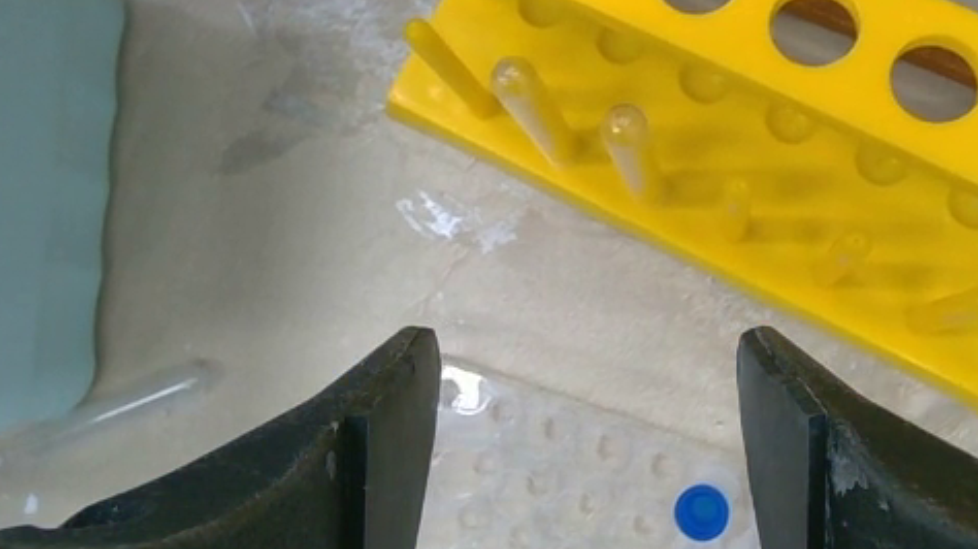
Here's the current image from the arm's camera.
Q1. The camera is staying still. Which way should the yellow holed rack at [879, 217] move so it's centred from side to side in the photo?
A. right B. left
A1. B

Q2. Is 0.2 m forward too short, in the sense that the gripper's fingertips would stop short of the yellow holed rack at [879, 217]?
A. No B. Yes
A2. A

